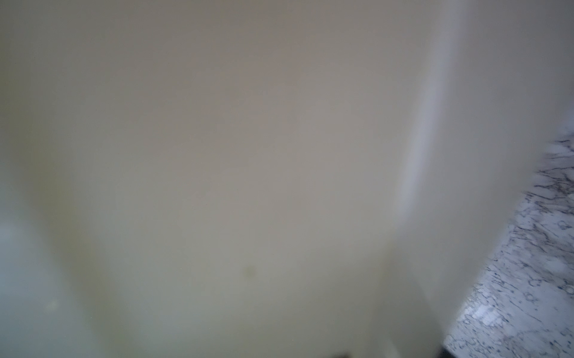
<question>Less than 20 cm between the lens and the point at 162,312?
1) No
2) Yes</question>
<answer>2) Yes</answer>
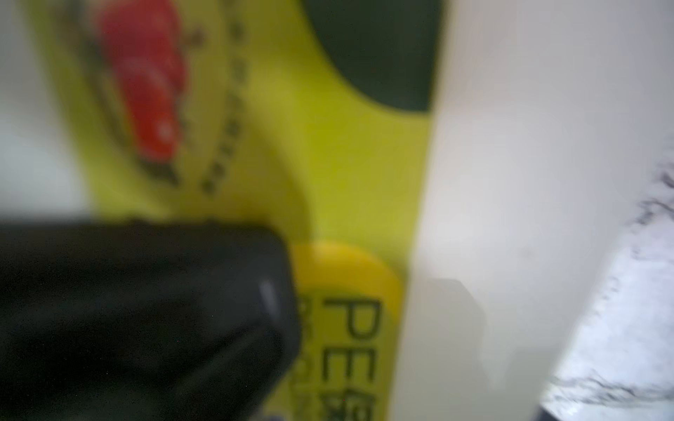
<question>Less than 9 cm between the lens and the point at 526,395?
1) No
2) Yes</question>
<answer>1) No</answer>
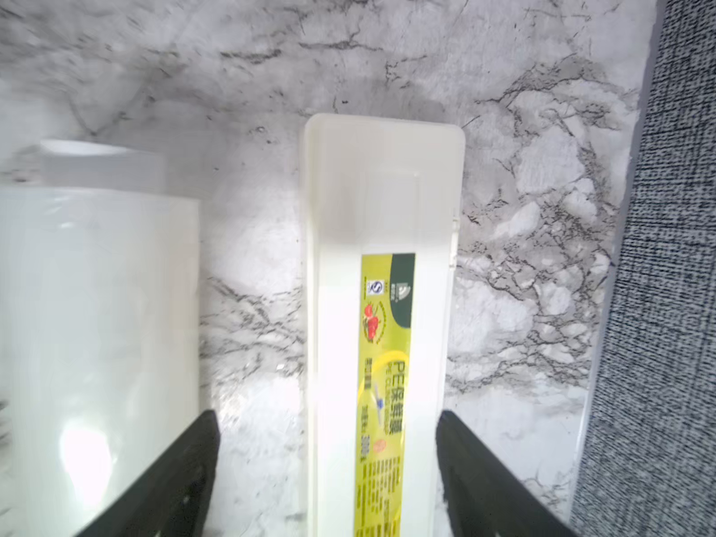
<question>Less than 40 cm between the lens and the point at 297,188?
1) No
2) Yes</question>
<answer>2) Yes</answer>
